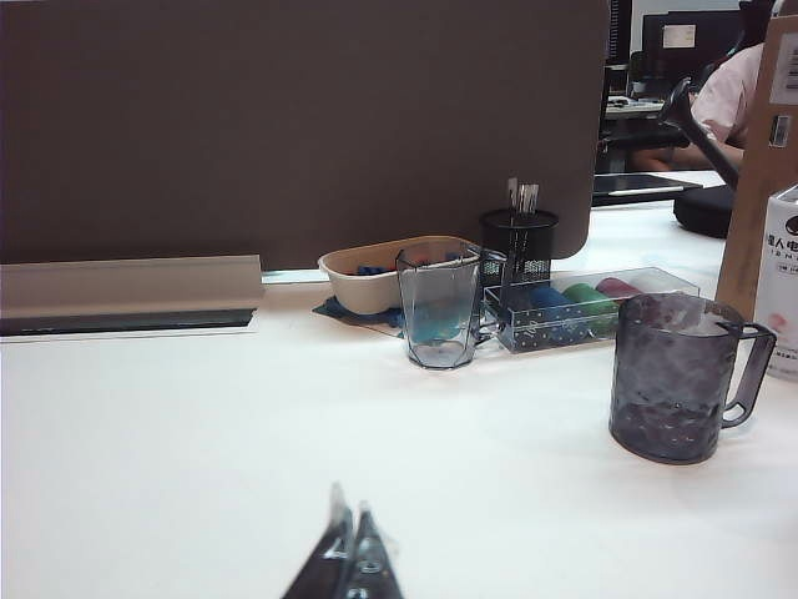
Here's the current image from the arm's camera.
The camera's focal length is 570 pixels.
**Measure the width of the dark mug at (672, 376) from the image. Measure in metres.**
Around 0.109 metres across.

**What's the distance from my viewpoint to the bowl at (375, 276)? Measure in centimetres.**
Roughly 58.3 centimetres from the viewpoint.

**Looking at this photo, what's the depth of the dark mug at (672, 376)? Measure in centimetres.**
The dark mug at (672, 376) sits about 36.9 centimetres away.

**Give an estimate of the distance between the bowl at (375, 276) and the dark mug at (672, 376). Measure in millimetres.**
~304 millimetres

